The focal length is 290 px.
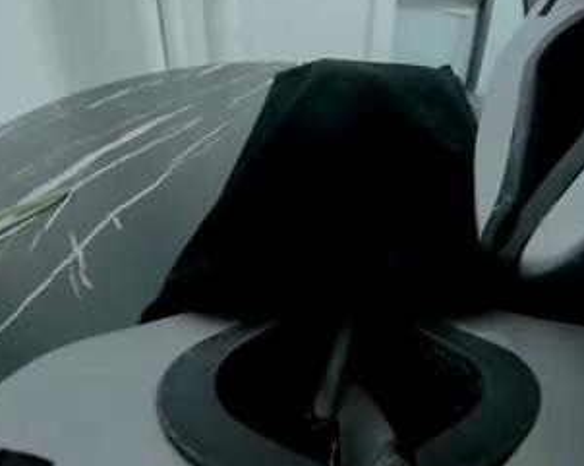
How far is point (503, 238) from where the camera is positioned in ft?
0.218

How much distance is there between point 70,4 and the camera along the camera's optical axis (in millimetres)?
499

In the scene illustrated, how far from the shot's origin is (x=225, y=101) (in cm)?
33.5

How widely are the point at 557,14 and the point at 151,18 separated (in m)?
0.706

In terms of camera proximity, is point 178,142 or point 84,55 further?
point 84,55

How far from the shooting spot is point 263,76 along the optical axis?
40.5 cm

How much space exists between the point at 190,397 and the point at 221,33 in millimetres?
712

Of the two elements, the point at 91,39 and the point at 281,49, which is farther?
the point at 281,49

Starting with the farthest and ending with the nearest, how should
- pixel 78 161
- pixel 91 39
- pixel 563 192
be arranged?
pixel 91 39 → pixel 78 161 → pixel 563 192

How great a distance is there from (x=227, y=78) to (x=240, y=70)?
4.3cm

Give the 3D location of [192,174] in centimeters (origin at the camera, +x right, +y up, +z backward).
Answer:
(-8.1, 4.4, -23.0)

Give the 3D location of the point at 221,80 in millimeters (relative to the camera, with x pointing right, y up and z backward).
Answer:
(-114, 226, -401)

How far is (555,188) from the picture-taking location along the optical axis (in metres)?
0.053

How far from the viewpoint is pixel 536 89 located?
63 millimetres

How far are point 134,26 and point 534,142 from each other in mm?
730

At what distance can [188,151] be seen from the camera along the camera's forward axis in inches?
10.04

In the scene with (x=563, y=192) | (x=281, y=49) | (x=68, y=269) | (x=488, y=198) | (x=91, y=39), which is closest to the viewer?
(x=563, y=192)

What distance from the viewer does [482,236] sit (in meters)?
0.071

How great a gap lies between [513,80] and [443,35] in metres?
1.691

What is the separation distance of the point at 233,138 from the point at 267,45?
63.5cm

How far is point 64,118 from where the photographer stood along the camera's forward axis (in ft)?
1.043

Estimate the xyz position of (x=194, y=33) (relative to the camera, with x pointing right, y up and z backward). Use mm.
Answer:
(-242, 439, -557)

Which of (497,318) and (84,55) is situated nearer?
(497,318)
